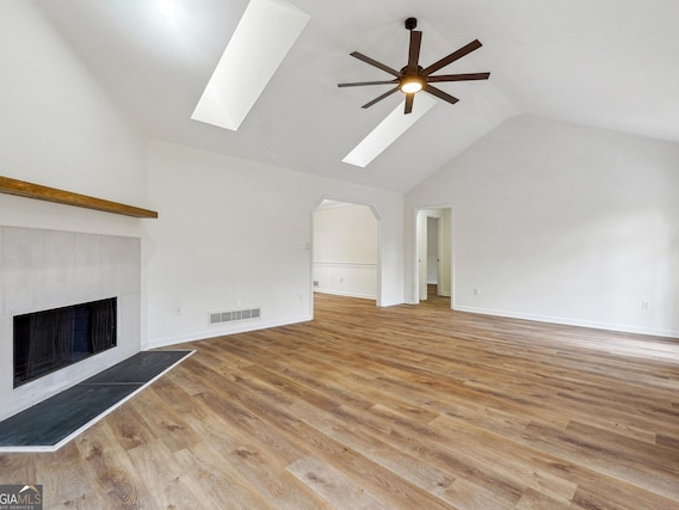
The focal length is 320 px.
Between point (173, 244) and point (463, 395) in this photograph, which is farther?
point (173, 244)

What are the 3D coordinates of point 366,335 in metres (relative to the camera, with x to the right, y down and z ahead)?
(0.41, 1.17, 4.74)

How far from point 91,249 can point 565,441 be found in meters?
4.23

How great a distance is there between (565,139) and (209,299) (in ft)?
20.2

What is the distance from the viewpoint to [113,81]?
3.33 meters

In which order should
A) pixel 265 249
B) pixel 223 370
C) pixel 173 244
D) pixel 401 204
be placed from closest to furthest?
pixel 223 370 < pixel 173 244 < pixel 265 249 < pixel 401 204

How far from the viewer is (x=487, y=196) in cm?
625

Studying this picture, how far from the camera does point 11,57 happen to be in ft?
7.95

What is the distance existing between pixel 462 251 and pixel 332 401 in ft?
16.1

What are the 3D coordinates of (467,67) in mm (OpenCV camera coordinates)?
(1623, -2372, 4057)

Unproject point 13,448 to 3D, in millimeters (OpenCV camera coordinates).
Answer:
(-1960, 1166, 2010)

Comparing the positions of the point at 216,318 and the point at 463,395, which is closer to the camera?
the point at 463,395

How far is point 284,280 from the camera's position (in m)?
5.37

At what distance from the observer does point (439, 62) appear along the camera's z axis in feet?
9.12

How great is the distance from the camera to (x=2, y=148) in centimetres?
238

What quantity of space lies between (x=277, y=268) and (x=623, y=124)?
17.7ft

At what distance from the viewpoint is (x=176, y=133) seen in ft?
13.3

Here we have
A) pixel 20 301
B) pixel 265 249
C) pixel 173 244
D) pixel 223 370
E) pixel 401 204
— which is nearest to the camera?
pixel 20 301

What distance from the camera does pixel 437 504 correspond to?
152 centimetres

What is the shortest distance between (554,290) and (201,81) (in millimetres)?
6000

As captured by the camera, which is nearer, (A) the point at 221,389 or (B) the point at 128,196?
(A) the point at 221,389

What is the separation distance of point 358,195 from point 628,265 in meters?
4.56

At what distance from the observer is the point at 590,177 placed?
5069 millimetres
